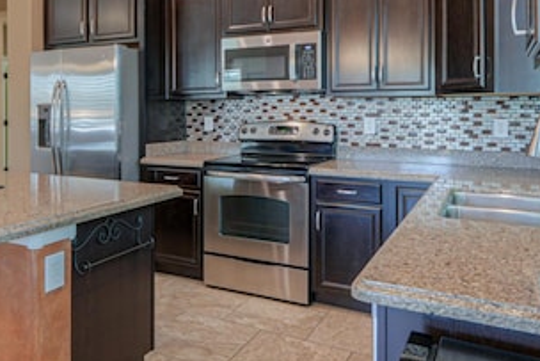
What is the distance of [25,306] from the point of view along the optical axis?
1.65 meters

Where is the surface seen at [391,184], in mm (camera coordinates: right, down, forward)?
(688, 0, 2997)

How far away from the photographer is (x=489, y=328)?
121 cm

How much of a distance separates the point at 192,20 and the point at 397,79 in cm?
161

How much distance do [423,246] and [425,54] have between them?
2012 mm

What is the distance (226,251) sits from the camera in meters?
3.45

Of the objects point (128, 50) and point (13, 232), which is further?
point (128, 50)

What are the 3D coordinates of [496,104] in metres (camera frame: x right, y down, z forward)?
(1.40, -0.50, 3.23)

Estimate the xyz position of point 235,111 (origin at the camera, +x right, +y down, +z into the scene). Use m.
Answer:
(-0.29, -0.57, 3.97)

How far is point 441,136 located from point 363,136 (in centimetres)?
51

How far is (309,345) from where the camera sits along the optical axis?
9.17 feet

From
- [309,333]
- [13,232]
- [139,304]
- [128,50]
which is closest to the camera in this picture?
[13,232]

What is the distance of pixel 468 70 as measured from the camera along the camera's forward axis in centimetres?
277

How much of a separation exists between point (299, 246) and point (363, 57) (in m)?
1.27

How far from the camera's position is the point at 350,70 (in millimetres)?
3273

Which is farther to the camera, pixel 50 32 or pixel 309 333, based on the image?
pixel 50 32

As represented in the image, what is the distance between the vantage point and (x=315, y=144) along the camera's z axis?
3698 millimetres

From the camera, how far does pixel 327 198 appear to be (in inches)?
125

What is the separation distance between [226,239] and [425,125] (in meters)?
1.54

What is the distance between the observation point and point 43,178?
2447 millimetres

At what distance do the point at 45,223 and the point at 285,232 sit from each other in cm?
193

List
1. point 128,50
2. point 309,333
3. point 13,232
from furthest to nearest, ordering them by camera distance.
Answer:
point 128,50
point 309,333
point 13,232

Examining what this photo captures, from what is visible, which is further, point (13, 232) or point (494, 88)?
point (494, 88)
